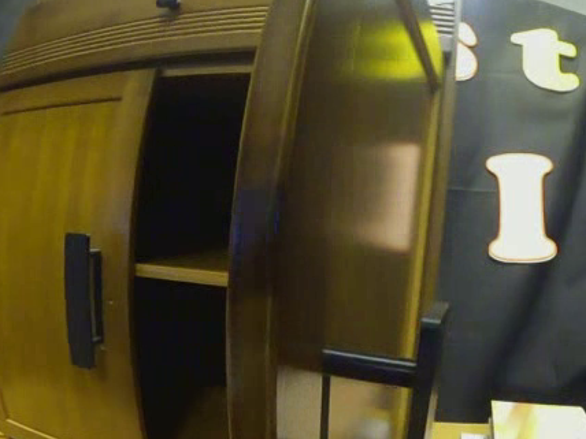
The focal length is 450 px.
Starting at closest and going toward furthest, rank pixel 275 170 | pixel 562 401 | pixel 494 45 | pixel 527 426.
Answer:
pixel 275 170 → pixel 527 426 → pixel 562 401 → pixel 494 45

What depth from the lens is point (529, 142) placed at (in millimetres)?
1027

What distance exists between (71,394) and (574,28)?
1577 millimetres

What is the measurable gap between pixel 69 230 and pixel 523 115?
110.1cm

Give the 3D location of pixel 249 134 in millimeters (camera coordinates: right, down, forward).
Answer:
(-13, -28, 125)

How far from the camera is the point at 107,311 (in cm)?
41.1

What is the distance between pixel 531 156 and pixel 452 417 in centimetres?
82.4

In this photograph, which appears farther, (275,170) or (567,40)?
(567,40)

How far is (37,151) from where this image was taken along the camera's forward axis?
439mm

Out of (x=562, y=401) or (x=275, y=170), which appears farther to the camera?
(x=562, y=401)

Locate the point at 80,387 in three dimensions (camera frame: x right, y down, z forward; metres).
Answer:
(-0.253, 0.197, 0.422)

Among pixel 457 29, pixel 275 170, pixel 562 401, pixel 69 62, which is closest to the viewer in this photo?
pixel 275 170

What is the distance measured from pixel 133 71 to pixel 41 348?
35.2 centimetres

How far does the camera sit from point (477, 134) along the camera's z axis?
1.069 m

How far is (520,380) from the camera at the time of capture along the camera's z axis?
3.095 ft

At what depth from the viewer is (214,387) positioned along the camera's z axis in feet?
2.253

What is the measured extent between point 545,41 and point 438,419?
128.8cm

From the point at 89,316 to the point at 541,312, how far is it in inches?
39.85

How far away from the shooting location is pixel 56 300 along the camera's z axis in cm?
42.6

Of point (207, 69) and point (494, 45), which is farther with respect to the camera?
point (494, 45)

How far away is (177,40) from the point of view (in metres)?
0.402

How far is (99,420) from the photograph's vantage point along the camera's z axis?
0.418m

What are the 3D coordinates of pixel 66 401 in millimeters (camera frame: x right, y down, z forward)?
(-282, 221, 428)
